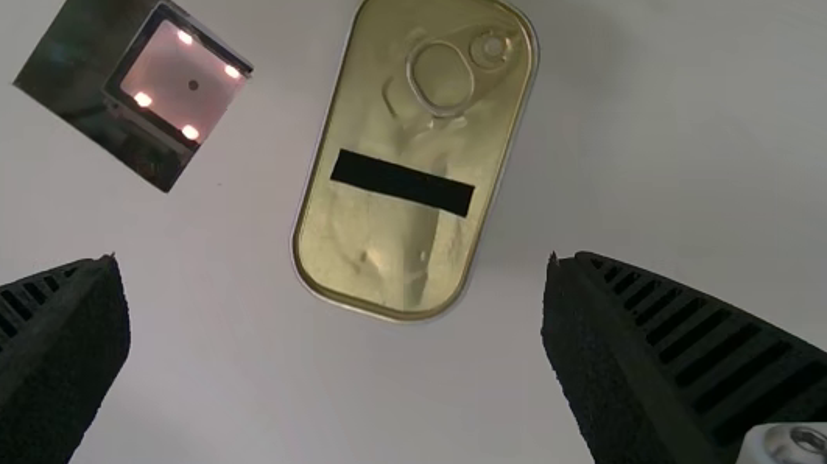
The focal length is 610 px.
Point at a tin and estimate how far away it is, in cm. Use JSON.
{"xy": [418, 148], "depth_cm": 18.3}
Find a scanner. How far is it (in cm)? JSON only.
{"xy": [176, 78], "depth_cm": 22.7}
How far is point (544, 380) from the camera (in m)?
0.242
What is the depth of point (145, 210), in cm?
23.4
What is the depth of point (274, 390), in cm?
24.3
